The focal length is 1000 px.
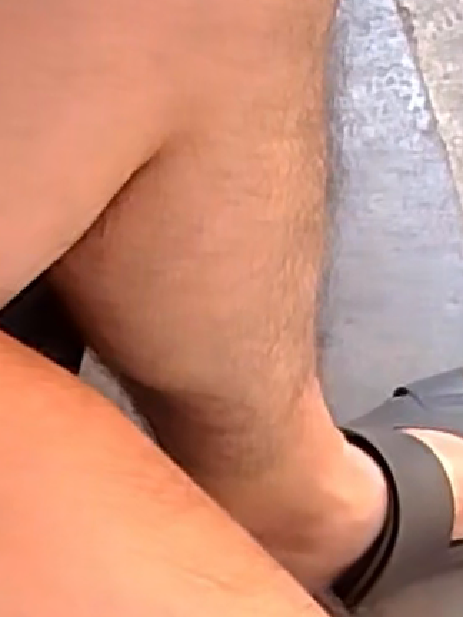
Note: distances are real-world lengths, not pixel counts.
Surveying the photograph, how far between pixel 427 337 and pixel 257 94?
437 millimetres

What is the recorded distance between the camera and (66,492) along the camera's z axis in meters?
0.256

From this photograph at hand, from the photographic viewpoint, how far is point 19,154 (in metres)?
0.230

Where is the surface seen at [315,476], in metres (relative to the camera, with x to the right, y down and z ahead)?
(0.038, 0.075, 0.467)

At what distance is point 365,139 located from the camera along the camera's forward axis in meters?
0.740

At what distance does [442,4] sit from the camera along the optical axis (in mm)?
800

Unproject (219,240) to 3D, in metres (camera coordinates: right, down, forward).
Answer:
(-0.003, -0.019, 0.282)

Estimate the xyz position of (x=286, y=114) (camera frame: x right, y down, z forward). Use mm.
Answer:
(15, -52, 265)

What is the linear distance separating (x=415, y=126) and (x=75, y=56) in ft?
1.849

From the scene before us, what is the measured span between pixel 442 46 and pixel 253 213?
56.9 cm

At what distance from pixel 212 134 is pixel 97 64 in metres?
0.045

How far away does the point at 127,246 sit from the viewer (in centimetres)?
28.2

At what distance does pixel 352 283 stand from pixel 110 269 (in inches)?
15.79

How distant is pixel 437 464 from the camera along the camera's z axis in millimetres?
541

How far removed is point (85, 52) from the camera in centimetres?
21.1

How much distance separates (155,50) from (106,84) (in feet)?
0.044

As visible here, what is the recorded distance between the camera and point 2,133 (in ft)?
0.735

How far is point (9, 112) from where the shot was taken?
219 millimetres
